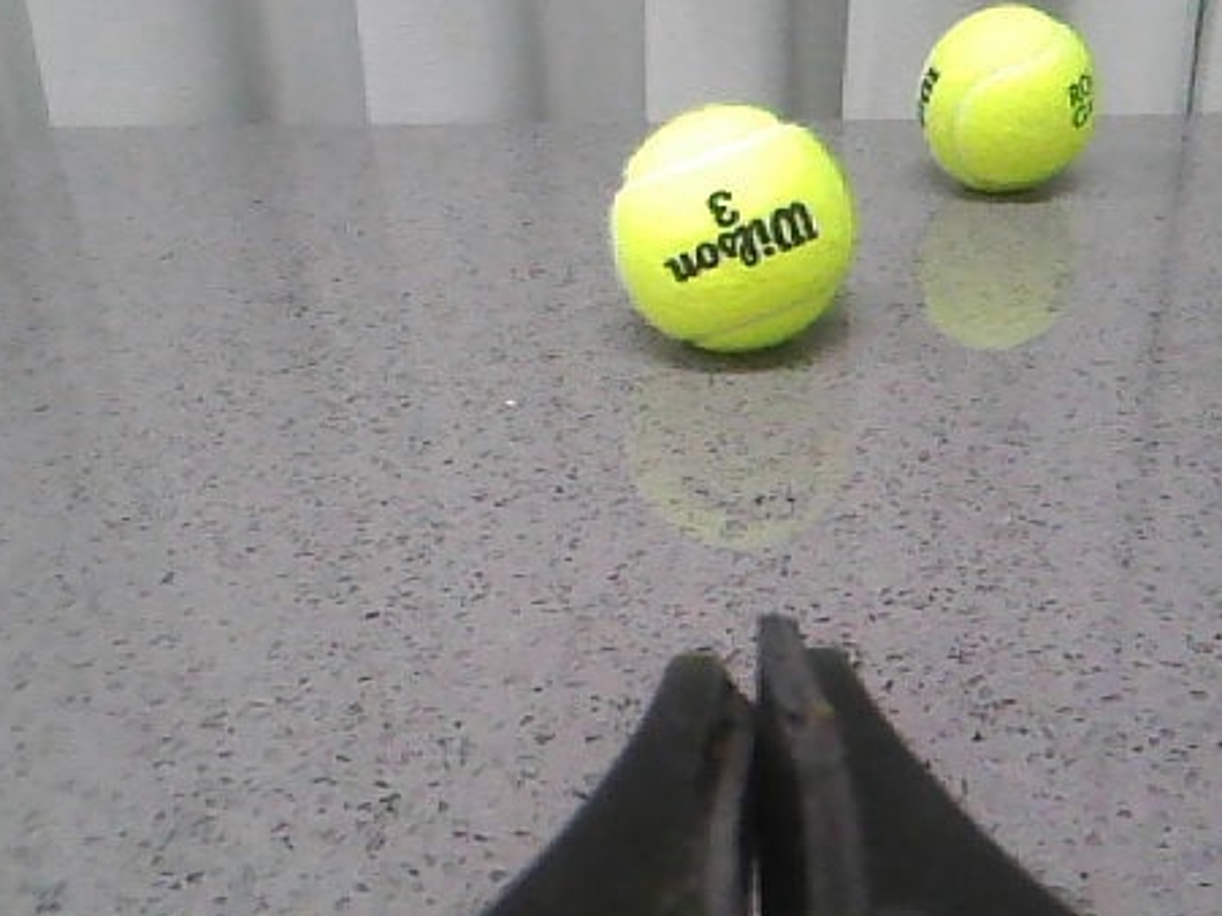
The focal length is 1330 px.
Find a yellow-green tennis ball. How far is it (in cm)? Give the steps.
Location: (732, 220)
Edge pixels: (732, 107), (732, 350)
Apparent span = 350 - 107 = 243 px
Actual span ~ 7.0 cm
Distance = focal length * actual span / apparent span = 1330 * 7.0 / 243 = 38.3 cm
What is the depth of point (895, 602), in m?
0.277
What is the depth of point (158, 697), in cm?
25.7
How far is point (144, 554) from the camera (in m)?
0.306
